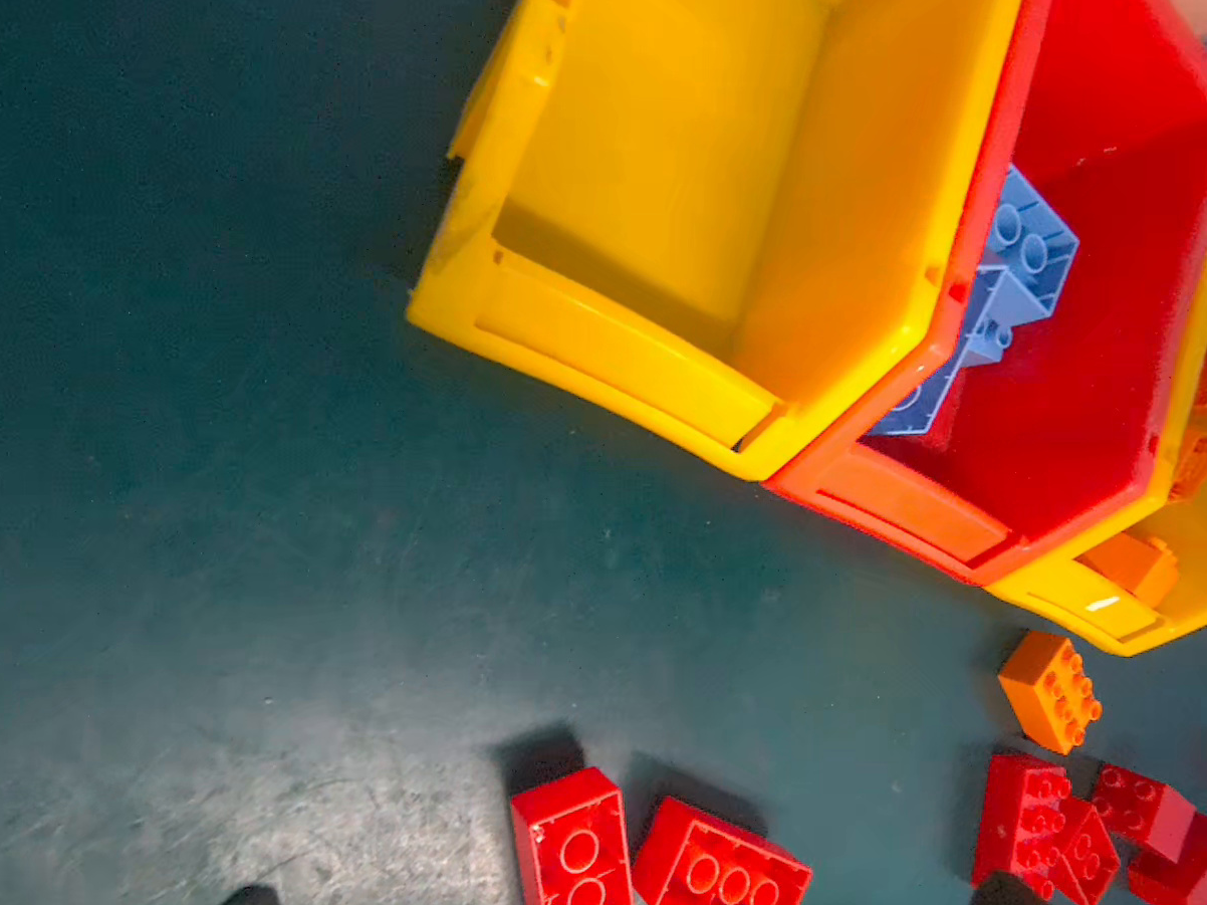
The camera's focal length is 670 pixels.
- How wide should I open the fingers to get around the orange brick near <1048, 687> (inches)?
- 1.5 inches
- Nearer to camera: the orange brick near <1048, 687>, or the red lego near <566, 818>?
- the red lego
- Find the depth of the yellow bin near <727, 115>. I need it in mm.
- 234 millimeters
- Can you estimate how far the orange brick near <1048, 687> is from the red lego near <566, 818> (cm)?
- 24.1 centimeters
